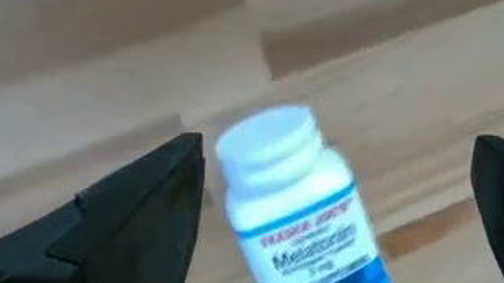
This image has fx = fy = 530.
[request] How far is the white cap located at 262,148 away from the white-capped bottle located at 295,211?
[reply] 0.027 meters.
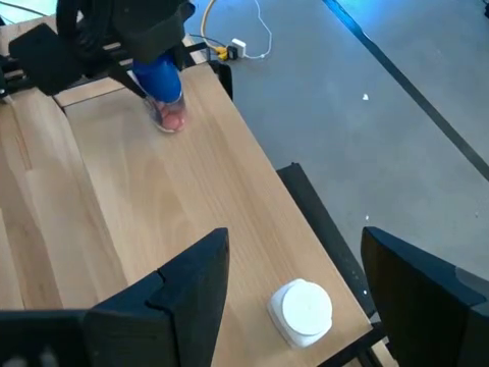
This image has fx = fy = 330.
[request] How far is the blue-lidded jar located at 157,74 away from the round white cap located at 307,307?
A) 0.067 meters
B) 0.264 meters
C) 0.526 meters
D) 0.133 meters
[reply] B)
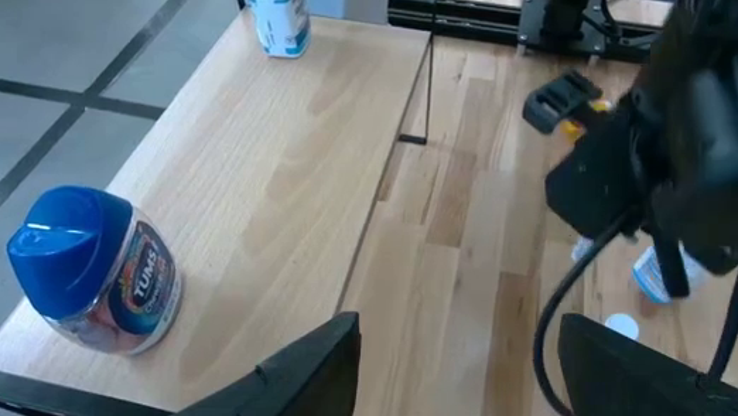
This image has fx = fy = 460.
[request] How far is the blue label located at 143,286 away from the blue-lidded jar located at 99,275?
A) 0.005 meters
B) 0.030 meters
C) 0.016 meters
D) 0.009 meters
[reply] B)
